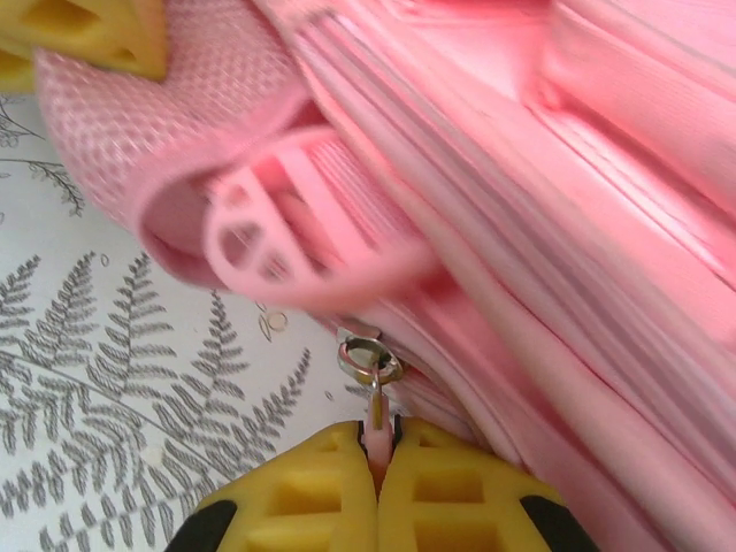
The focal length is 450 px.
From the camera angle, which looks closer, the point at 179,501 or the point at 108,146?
the point at 108,146

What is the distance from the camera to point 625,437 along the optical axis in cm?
6.1

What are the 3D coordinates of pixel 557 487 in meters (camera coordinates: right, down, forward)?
(0.029, 0.032, 0.068)

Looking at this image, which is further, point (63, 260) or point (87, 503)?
point (63, 260)

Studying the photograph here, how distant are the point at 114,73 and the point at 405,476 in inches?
3.68

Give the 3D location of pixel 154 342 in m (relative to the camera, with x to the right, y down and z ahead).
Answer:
(-0.074, 0.023, 0.153)

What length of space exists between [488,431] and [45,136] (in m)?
0.213

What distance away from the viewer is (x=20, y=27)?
74 millimetres

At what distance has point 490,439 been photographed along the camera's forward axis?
0.240ft

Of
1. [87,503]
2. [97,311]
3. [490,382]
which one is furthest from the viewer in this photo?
[97,311]

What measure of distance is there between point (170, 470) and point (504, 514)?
112 mm

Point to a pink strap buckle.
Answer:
[276,230]

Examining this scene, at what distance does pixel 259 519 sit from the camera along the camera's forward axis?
58 millimetres

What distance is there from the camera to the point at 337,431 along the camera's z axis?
0.086 m

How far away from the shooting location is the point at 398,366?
0.087 meters

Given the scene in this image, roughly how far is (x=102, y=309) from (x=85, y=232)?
0.114 ft

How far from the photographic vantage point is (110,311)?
15.6cm

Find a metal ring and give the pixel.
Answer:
[370,357]

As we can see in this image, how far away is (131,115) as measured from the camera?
3.31 inches
